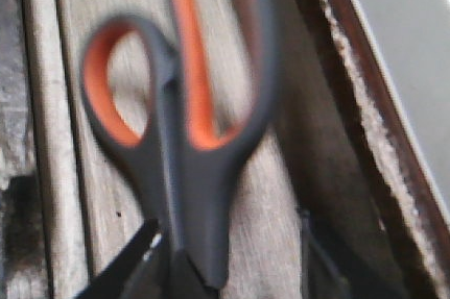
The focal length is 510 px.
How far do you have to raise or lower the gripper, in its own frame, to point straight at the scissors at <183, 166> in m? Round it. Count down as positive. -0.01
Say the depth of the scissors at <183, 166>. [m] Round it. 0.14
